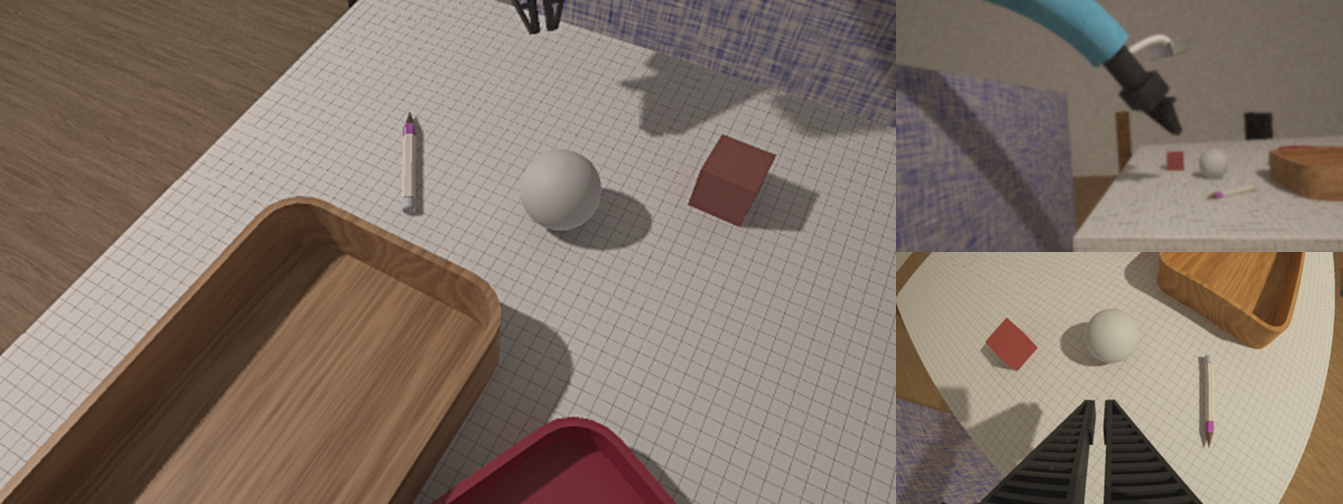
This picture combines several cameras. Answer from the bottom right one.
1. need the TCP aimed at the ball located at (1111, 335), camera frame up or down?
Up.
2. What planar move lines the claw up with the cube located at (1011, 344), no forward motion? Round it.
Left 4 in, then up 0 in.
3. How much approach distance remains between the fingertips and the pencil located at (1209, 398)? Round it.
3 in.
4. How much more must the gripper move forward for its fingers to be level with the ball located at (1111, 335)? Round it.
3 in.
